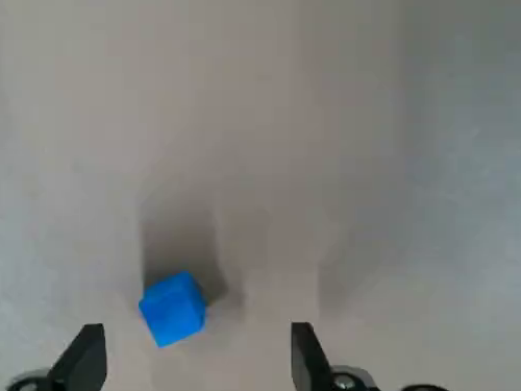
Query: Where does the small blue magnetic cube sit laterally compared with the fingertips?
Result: 1.1 cm left
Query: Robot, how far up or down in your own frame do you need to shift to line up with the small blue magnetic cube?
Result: 0.9 cm up
